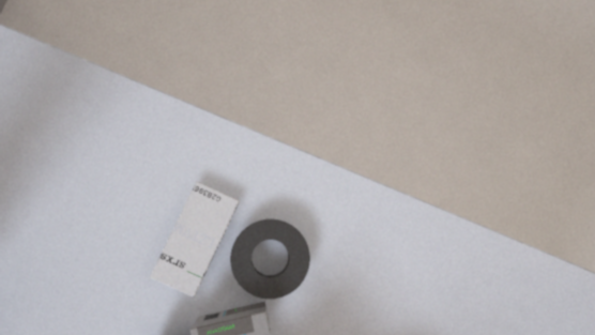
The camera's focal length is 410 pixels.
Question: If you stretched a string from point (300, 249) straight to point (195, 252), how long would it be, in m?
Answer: 0.088

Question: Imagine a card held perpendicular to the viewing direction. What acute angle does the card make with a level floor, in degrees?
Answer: 10

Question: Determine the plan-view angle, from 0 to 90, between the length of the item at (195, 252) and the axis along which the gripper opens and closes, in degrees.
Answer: 62

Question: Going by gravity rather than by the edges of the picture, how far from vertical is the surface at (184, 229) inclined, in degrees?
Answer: 90

